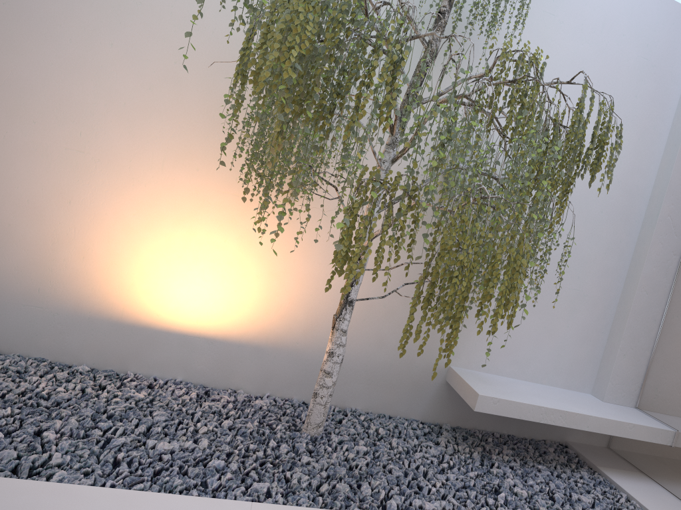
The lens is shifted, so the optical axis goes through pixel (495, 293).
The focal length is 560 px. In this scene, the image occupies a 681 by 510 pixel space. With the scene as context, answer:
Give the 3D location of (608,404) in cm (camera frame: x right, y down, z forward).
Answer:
(82, 81, 406)

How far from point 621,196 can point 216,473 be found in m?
3.13

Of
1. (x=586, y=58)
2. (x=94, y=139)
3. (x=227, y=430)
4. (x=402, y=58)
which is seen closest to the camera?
(x=402, y=58)

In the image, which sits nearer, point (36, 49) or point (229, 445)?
point (229, 445)

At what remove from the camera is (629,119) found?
13.5 ft

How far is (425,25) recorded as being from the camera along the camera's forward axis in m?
3.54

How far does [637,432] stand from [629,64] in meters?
2.60

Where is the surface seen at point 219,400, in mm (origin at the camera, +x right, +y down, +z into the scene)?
(-1578, 617, 3189)

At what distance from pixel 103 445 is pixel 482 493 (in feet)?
5.66

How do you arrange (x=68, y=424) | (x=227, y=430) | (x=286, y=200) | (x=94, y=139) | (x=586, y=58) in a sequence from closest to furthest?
(x=286, y=200), (x=68, y=424), (x=227, y=430), (x=94, y=139), (x=586, y=58)

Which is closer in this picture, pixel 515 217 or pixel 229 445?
pixel 515 217

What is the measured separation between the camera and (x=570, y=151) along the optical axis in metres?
2.78

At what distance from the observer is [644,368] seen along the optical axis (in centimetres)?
420

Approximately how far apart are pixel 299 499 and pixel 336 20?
1854 millimetres

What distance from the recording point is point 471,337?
3912 mm

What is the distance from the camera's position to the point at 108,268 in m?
3.14

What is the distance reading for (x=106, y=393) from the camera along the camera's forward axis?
2807 millimetres

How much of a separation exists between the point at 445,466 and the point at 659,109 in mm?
2956

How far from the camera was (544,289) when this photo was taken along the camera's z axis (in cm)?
405

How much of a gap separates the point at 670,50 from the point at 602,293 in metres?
1.87

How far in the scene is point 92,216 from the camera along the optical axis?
3087 mm

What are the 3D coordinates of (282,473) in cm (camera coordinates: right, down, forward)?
(-95, 81, 250)

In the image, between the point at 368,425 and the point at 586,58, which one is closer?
the point at 368,425
